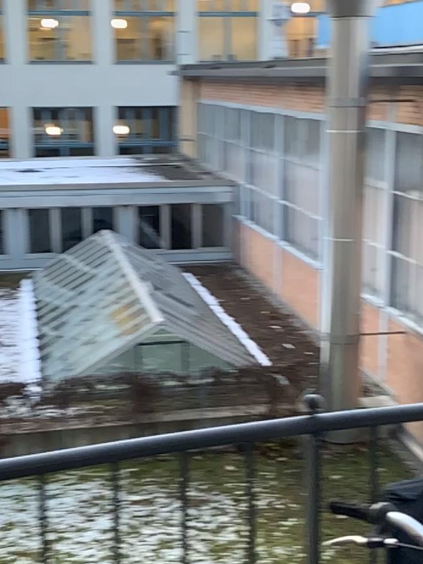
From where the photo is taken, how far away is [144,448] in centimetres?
173

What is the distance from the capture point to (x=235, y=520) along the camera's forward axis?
1.83 m

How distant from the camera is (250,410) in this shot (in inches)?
71.6

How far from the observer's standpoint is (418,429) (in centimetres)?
193
